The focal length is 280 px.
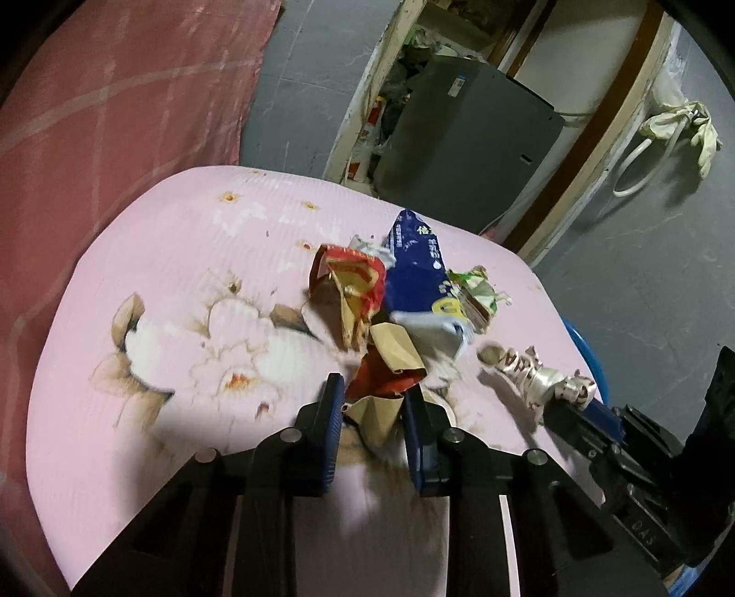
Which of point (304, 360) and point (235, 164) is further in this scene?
point (235, 164)

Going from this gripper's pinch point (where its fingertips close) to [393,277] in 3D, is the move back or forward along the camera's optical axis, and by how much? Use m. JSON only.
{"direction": "forward", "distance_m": 0.037}

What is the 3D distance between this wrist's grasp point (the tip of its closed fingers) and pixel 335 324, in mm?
42

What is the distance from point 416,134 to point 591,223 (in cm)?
79.7

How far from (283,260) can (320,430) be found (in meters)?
0.12

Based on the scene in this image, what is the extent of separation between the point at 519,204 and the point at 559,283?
45.0 centimetres

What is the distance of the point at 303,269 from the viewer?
177mm

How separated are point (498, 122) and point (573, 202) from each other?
1.363 feet

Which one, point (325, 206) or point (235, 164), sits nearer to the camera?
point (325, 206)

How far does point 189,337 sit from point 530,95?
1231mm

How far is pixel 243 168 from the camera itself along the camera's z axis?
0.746 feet

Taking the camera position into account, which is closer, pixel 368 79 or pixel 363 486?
pixel 363 486

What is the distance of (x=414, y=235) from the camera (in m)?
0.20

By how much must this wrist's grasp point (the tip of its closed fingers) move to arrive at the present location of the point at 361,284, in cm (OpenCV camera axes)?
(-0.3, -4.7, 0.9)

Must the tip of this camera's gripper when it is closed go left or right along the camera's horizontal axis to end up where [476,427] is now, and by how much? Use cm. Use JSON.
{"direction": "right", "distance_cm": 5.8}

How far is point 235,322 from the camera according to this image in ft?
0.42

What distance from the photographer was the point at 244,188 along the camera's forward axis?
0.641 feet

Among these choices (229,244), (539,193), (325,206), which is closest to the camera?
(229,244)

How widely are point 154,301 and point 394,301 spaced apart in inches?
5.02

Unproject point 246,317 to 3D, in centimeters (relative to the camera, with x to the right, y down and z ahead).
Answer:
(-6.1, 0.4, 13.2)

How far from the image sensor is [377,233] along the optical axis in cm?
24.1

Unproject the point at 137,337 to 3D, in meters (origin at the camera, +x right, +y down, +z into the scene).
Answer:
(-0.108, 0.013, 0.098)

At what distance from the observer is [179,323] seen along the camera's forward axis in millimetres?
113

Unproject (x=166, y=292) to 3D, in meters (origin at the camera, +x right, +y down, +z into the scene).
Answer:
(-0.106, -0.009, 0.120)

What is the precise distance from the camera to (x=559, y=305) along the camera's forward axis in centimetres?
84.2

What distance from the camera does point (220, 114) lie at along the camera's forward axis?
0.28 meters

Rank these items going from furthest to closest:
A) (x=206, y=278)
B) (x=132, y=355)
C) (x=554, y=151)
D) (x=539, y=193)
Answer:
1. (x=554, y=151)
2. (x=539, y=193)
3. (x=206, y=278)
4. (x=132, y=355)
